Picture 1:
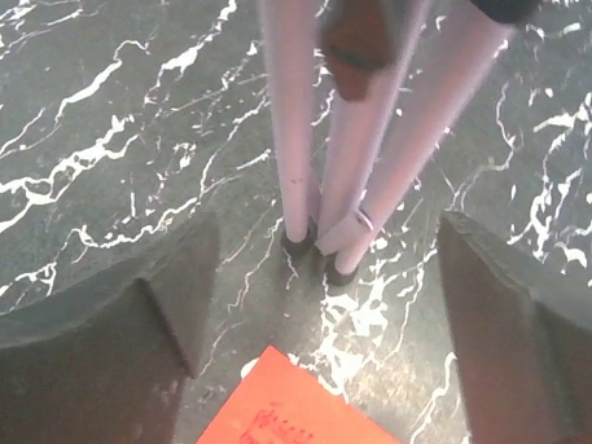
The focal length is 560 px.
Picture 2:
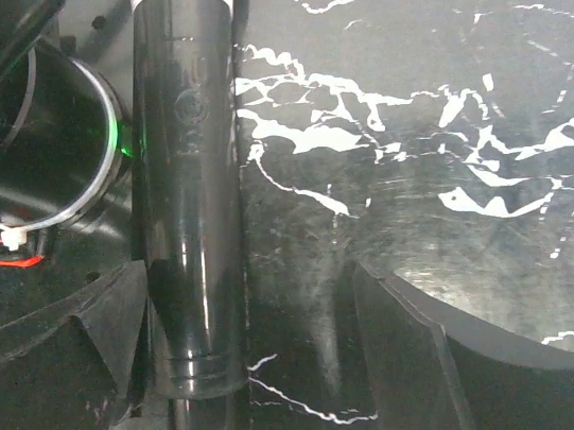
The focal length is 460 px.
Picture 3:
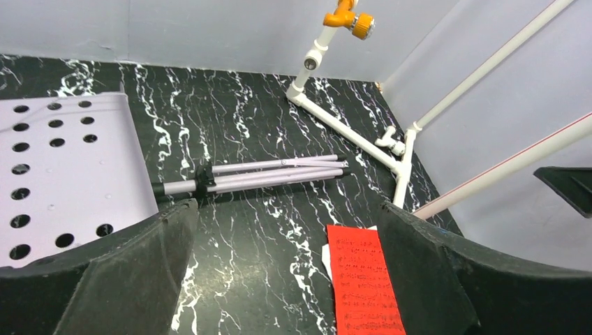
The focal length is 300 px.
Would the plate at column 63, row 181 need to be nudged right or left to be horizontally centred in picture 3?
right

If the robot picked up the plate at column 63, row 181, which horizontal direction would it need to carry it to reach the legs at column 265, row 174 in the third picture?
right

